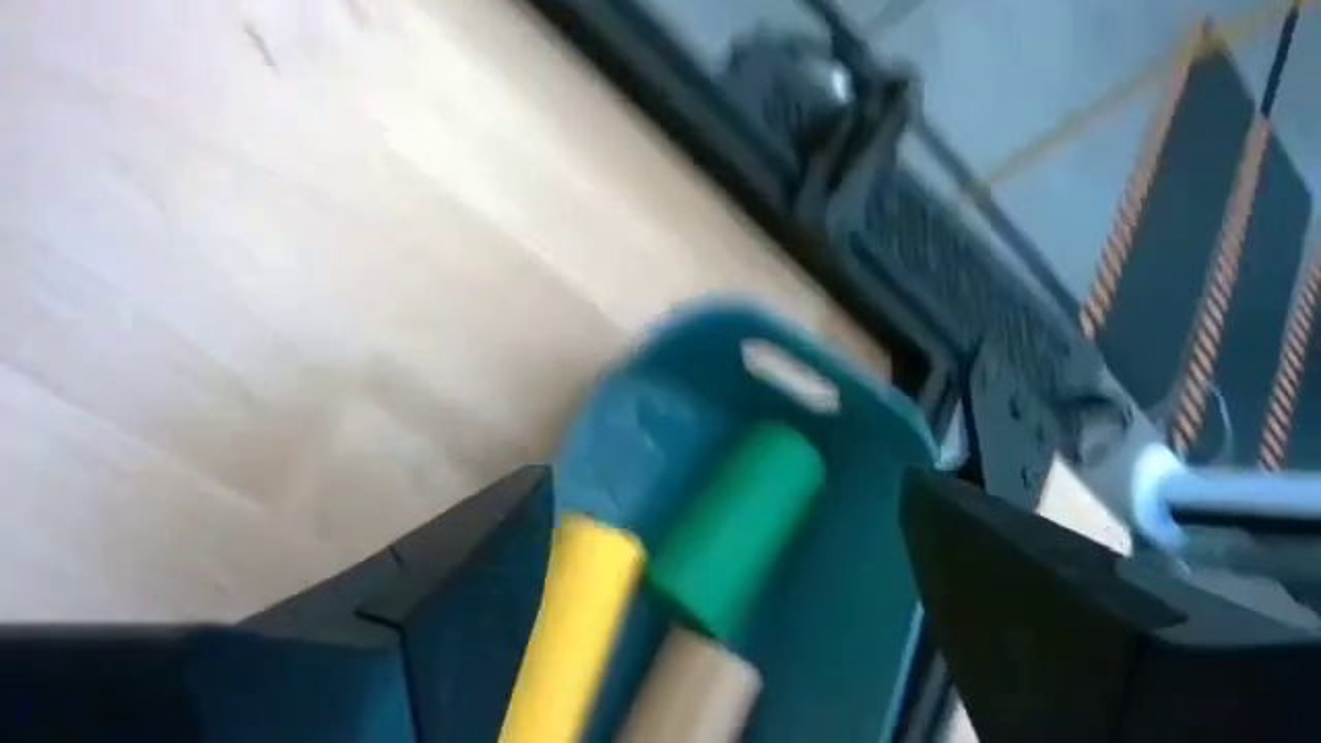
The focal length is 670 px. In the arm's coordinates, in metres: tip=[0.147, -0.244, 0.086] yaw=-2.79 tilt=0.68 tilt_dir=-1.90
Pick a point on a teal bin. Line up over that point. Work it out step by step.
Teal bin: at (682, 393)
Where the gripper would land: (549, 481)
Error right in the image ≈ 0.040 m
Error up in the image ≈ 0.028 m
Image right, in the arm's axes = (cos(yaw), sin(yaw)) = (cos(-2.79), sin(-2.79)) = (-0.939, -0.344)
Image up, in the arm's axes = (-sin(yaw), cos(yaw)) = (0.344, -0.939)
Move = error right × image right + error up × image up = 0.040 × (-0.939, -0.344) + 0.028 × (0.344, -0.939) = (-0.028, -0.040) m
New position = tip + move = (0.147, -0.244) + (-0.028, -0.040) = (0.119, -0.284) m
Distance to move = √((-0.028)² + (-0.040)²) = 0.049 m
Lined up already (within 0.02 m)? 0.049 ≥ 0.02, so no
